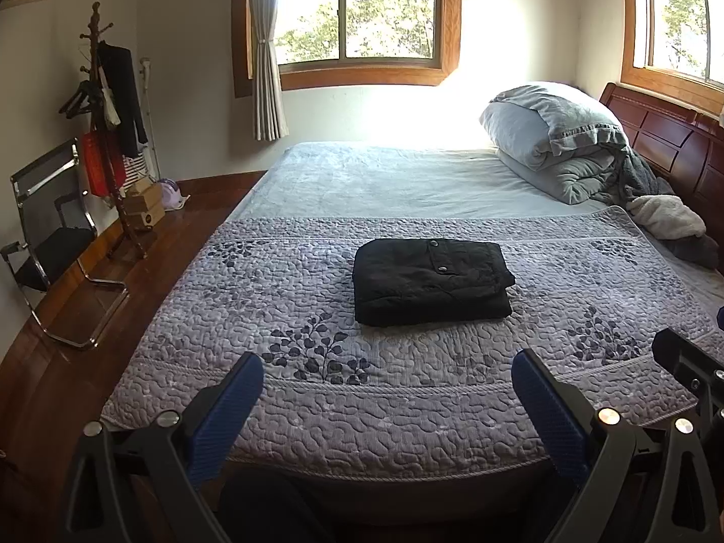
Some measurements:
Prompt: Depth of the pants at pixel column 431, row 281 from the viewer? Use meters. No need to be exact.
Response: 0.61 m

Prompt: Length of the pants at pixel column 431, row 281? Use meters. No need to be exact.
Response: 0.34 m

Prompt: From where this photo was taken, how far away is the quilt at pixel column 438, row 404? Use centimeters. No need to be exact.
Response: 46 cm

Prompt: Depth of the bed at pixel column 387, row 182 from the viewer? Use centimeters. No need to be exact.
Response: 128 cm

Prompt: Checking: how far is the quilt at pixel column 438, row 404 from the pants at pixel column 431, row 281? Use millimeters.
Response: 241 mm

